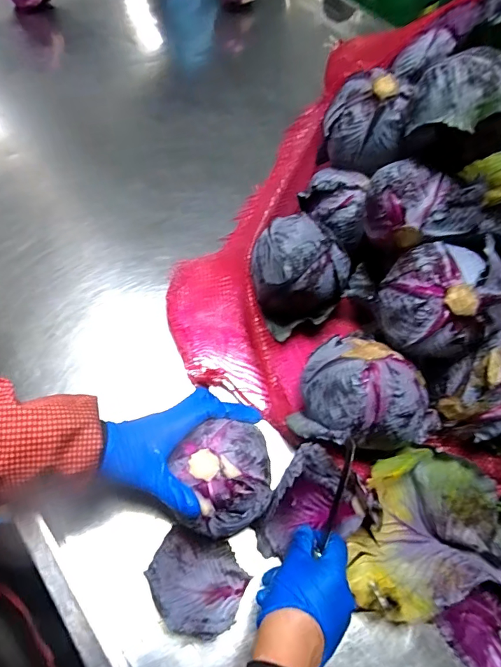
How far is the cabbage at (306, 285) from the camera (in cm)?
52.9
